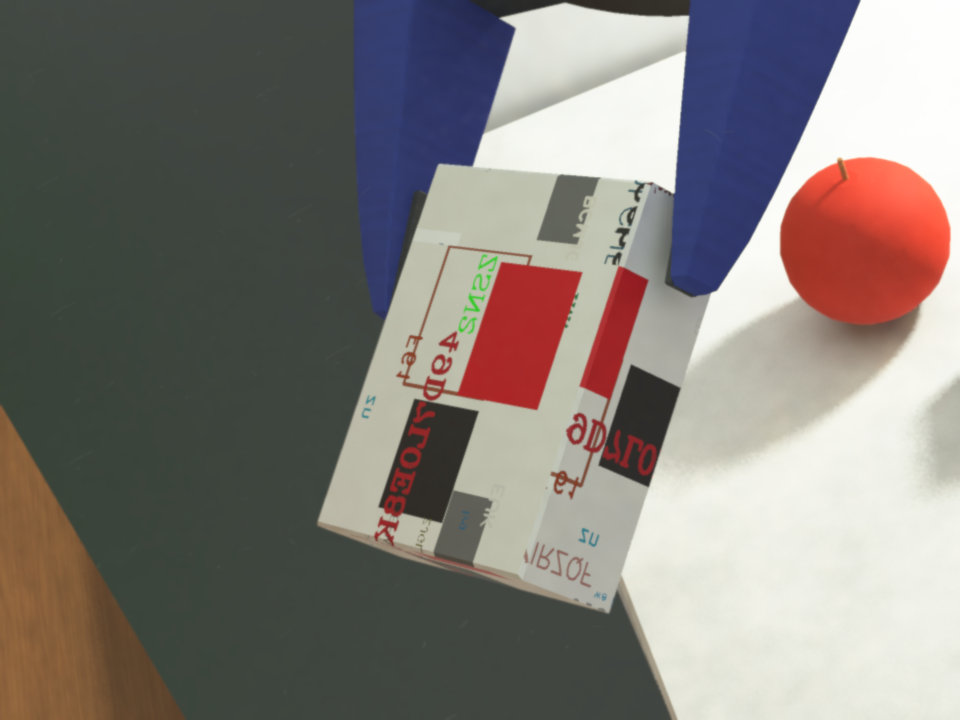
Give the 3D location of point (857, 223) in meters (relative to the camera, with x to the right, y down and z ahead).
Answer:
(0.149, -0.054, 1.021)

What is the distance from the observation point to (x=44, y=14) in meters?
3.759

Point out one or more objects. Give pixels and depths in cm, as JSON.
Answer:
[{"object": "box", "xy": [521, 383], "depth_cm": 50.6}]

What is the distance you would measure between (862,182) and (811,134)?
0.506ft

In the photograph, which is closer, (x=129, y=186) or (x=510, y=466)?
(x=510, y=466)

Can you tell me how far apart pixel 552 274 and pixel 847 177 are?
0.544 metres

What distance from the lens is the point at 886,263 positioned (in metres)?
1.021

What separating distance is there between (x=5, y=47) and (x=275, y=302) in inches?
37.23

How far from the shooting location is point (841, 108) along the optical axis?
1190 millimetres

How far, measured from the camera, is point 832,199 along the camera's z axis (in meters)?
1.030

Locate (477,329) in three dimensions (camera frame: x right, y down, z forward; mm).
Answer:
(-1, -6, 520)

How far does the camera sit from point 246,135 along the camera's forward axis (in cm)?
329.4

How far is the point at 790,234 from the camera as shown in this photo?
1.041 m

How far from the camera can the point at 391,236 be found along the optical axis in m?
0.560

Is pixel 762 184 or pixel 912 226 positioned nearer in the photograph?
pixel 762 184

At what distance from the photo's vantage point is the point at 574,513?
49.5 centimetres

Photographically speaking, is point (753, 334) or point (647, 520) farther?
point (753, 334)

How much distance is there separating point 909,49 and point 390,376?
2.371ft
